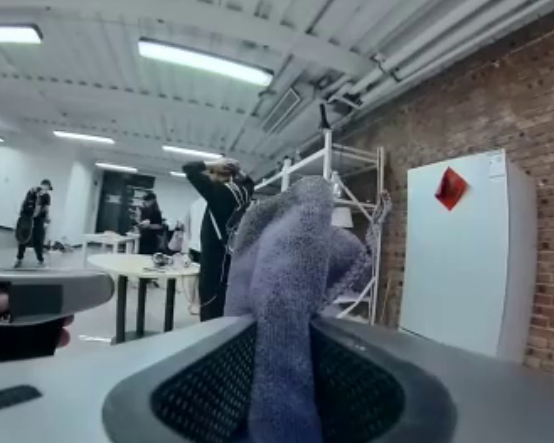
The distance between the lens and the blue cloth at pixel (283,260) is 10.6 centimeters.
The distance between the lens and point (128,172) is 495.3 centimeters.
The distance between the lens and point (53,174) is 453.8 centimeters.
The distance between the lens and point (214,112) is 355.9 centimeters.
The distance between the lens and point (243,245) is 12.6 centimeters.
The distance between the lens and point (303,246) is 10.7 centimeters.
